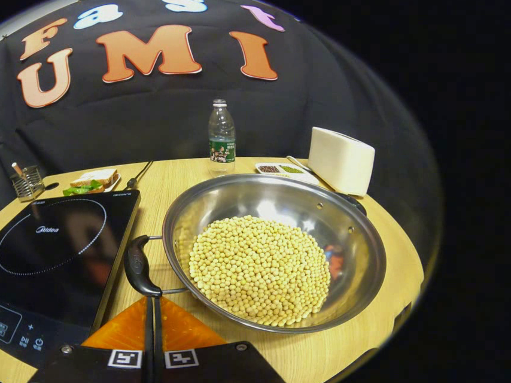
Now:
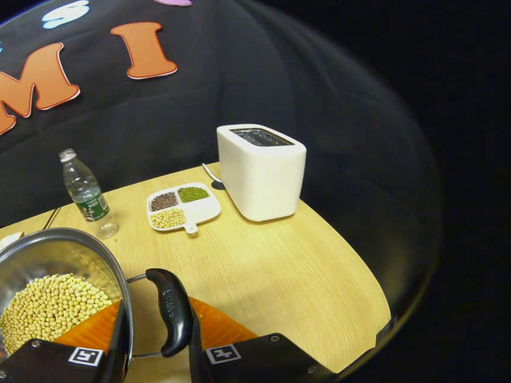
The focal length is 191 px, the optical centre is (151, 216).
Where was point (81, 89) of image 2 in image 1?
[202, 68]
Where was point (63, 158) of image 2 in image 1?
[216, 104]
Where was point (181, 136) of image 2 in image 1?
[272, 130]
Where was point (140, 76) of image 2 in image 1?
[250, 74]
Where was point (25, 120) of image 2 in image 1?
[143, 77]
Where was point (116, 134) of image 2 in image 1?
hidden
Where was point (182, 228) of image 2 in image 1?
hidden
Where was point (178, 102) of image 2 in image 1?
[275, 102]
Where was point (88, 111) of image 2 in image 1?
[201, 88]
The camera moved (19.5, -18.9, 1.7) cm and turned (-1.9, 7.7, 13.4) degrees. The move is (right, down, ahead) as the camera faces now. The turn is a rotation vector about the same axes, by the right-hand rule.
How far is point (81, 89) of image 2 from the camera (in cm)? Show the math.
Same point in image 1: (202, 68)
Lens distortion: too large to triangulate
Depth by eye ≈ 43.5 cm
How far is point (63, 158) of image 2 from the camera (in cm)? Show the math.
Same point in image 1: (216, 104)
Lens distortion: too large to triangulate
Depth by eye ≈ 32.3 cm
